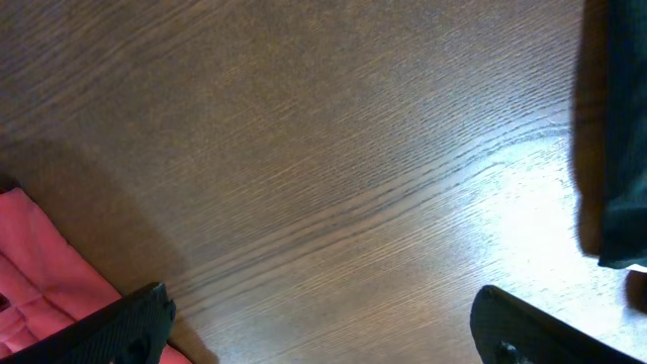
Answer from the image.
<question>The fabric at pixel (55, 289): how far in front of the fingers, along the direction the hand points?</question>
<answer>8.8 cm</answer>
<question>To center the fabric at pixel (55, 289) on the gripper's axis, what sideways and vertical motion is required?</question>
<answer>17.2 cm left; 7.9 cm down</answer>
